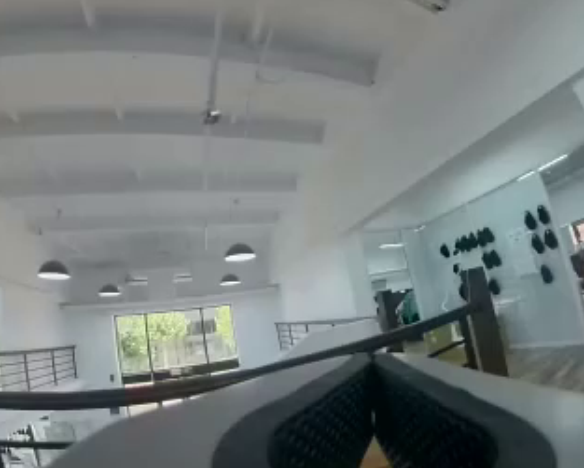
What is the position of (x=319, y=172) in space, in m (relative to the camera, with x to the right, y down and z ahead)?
(0.426, -0.984, 4.427)

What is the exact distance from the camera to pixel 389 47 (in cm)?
248.4

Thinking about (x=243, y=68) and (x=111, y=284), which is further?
(x=111, y=284)

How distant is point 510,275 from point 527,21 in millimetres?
3242

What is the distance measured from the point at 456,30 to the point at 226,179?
426.4 centimetres

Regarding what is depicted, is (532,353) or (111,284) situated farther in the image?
(111,284)

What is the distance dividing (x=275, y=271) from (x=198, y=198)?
2453 millimetres

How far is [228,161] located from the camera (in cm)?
465.5

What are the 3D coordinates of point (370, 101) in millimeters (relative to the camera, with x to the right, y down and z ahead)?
(850, -1536, 2943)

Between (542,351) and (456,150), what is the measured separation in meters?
2.92

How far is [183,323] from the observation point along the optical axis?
6310 millimetres

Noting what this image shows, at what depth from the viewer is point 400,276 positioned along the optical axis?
486.8cm

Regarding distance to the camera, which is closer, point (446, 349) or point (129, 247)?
point (446, 349)

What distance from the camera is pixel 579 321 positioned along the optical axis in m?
2.17

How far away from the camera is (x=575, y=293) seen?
2233mm

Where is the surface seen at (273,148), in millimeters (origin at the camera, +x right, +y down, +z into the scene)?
(-324, -1351, 4417)

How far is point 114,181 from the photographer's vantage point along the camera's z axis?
178.65 inches

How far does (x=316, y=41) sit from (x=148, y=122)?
2.33 meters

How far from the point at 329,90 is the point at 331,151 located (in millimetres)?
961

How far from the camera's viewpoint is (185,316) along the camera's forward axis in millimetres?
6350

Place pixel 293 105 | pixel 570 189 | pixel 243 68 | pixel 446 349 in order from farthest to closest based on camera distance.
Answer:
pixel 570 189
pixel 293 105
pixel 243 68
pixel 446 349

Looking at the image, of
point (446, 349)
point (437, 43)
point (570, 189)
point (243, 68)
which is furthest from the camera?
point (570, 189)

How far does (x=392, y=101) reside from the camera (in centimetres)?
256.6
